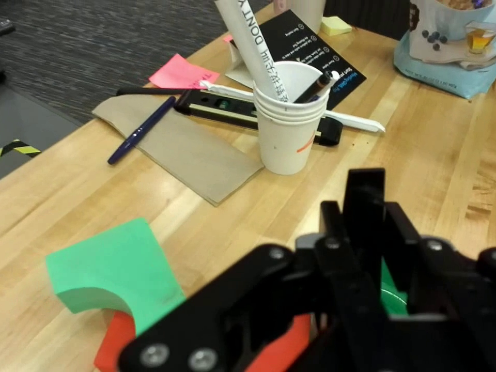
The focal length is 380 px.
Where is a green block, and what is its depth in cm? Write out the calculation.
Position in the image: (119, 263)
Endpoints: (67, 307), (166, 258)
Size in the image = sqrt((166 - 67)**2 + (307 - 258)**2) = 110 px
Real size ~ 8.0 cm
Depth = focal length * real size / size in the image = 380 * 8.0 / 110 = 27.6 cm
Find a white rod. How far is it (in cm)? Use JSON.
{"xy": [252, 47], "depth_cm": 32.2}
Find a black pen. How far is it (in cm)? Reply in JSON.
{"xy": [319, 86], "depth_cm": 34.5}
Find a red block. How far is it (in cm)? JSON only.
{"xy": [114, 340], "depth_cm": 28.1}
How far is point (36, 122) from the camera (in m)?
2.099
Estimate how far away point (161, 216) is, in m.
0.409
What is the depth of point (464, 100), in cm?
60.5
